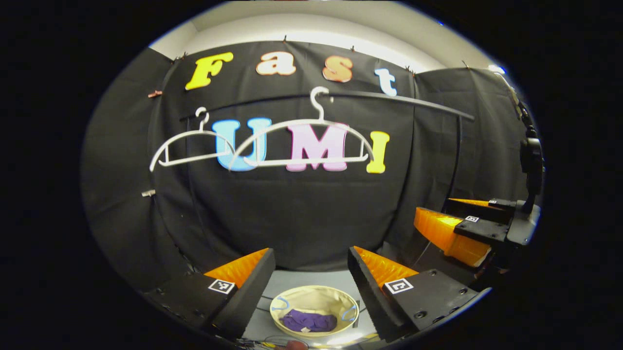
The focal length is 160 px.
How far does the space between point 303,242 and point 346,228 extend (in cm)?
31.0

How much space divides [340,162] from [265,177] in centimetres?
42.5

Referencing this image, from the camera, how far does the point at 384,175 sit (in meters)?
0.95

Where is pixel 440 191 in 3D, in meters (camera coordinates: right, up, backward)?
(0.868, -0.101, -0.781)

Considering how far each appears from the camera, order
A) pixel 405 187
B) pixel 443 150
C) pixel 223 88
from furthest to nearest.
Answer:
1. pixel 405 187
2. pixel 443 150
3. pixel 223 88

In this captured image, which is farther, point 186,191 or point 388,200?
point 388,200

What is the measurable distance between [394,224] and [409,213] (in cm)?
18.9

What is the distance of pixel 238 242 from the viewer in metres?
0.85

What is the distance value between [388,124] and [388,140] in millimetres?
119

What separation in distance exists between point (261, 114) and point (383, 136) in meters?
0.73

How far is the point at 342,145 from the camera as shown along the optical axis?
0.86 meters

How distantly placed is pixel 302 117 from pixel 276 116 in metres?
0.15

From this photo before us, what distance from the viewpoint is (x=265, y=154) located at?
2.632ft

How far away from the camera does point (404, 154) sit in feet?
3.02

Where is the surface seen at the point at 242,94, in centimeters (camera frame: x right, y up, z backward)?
(-38.3, 52.3, -67.9)

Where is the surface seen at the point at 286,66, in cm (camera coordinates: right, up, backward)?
(-14.9, 74.4, -68.5)

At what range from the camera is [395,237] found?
1.04 m

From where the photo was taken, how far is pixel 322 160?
2.771ft

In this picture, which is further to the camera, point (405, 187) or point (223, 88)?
point (405, 187)

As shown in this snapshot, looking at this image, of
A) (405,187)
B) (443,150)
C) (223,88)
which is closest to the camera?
(223,88)

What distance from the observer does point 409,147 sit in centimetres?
89.9

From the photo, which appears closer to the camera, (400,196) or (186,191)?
(186,191)

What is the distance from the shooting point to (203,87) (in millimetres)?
590
